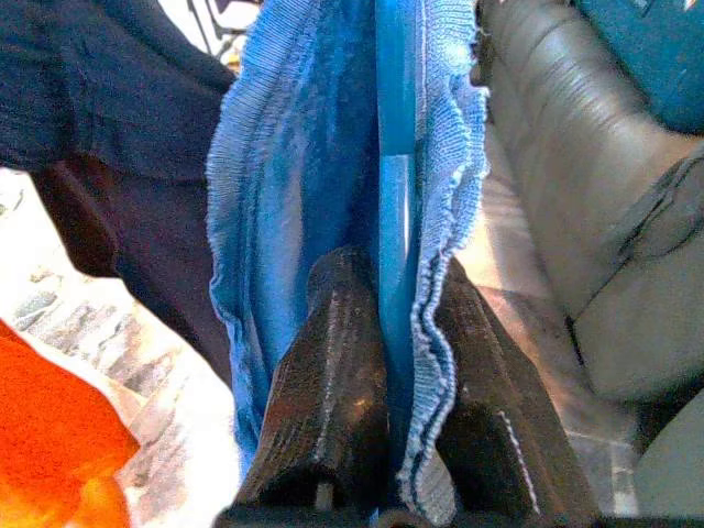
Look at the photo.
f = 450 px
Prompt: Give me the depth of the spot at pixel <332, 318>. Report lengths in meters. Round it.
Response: about 0.07 m

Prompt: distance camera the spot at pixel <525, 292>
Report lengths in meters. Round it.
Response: about 0.95 m

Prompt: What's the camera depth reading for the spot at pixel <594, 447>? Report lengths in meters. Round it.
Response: about 0.76 m

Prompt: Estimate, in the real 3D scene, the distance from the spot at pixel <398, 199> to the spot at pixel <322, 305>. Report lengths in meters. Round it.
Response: about 0.02 m

